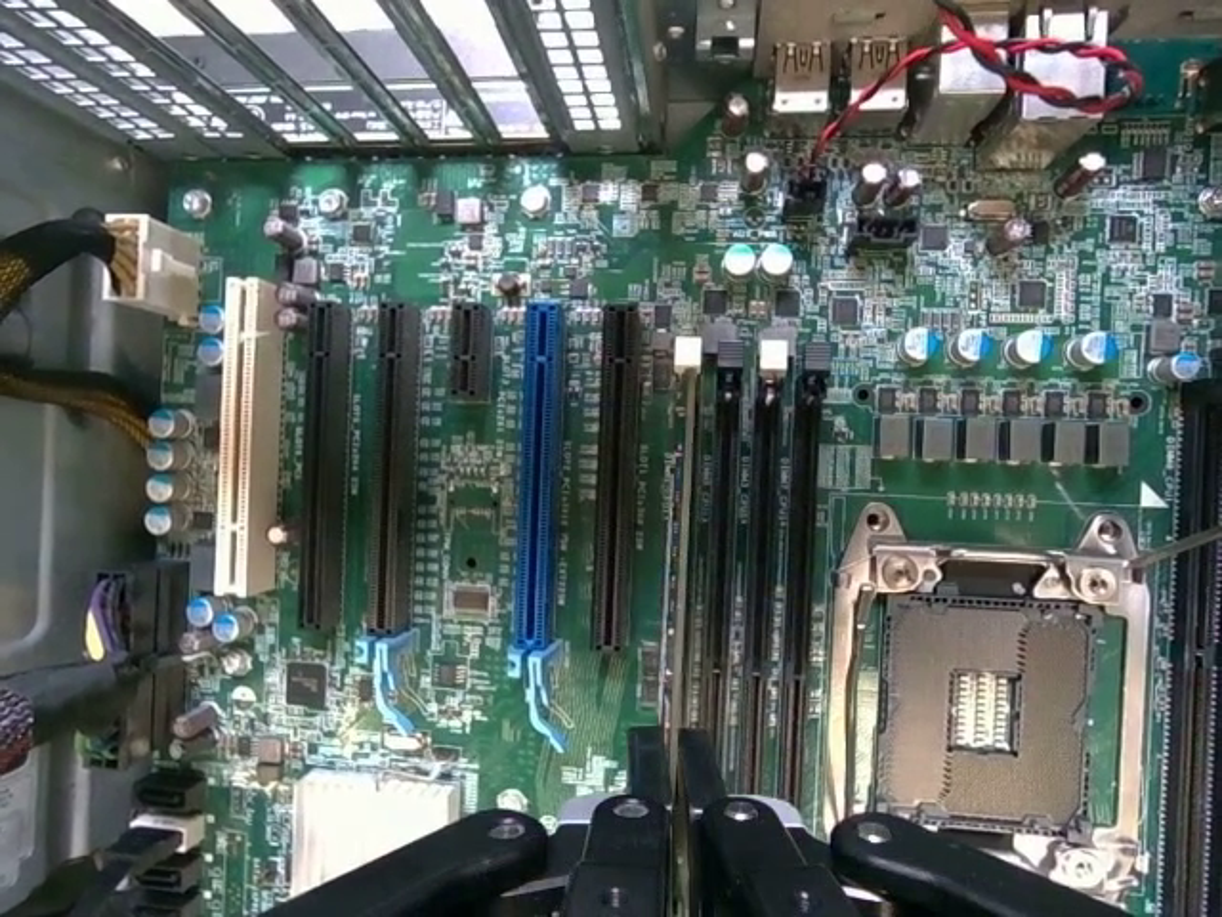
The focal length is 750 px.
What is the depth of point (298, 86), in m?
0.176
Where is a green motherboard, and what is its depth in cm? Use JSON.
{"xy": [480, 514], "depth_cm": 20.8}
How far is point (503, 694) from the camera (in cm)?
20.7
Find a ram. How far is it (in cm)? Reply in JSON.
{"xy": [673, 575], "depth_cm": 20.0}
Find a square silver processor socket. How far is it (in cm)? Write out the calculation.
Location: (991, 709)
Opposite edges: (979, 825), (990, 598)
Apparent size = sqrt((990 - 979)^2 + (825 - 598)^2) = 227 px
Physical size ≈ 5.8 cm
Distance = focal length * physical size / apparent size = 750 * 5.8 / 227 = 19.2 cm
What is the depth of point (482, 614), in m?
0.208
